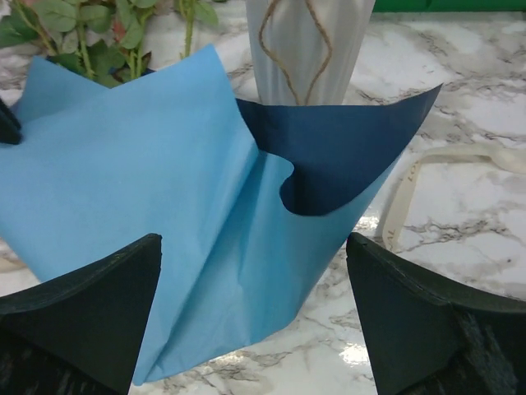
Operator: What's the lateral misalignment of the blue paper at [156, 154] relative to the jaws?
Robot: left by 3.9in
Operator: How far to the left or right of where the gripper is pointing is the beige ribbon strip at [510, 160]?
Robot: right by 10.6in
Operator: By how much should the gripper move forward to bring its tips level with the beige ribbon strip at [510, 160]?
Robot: 6.6in
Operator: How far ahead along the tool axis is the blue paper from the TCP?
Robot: 6.1in
